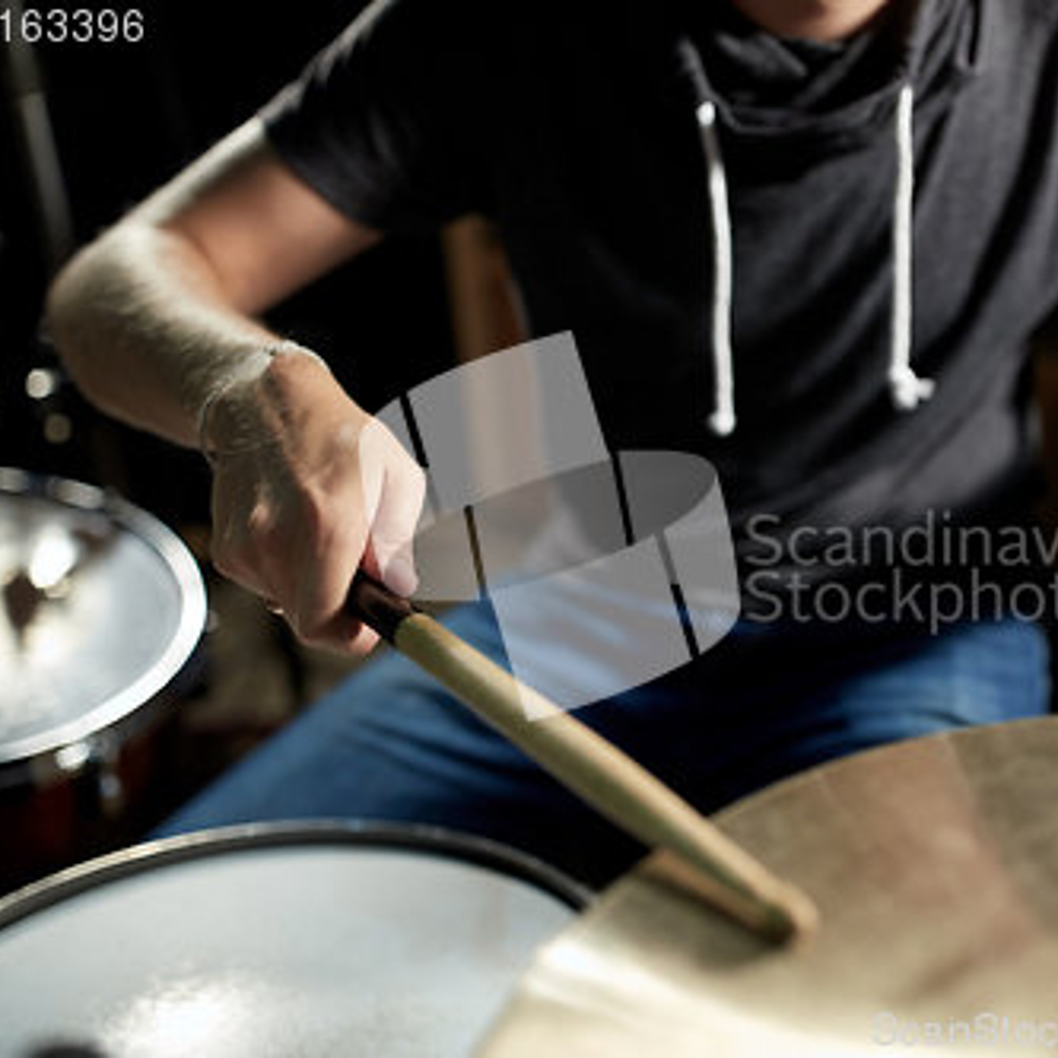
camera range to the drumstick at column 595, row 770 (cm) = 68.6
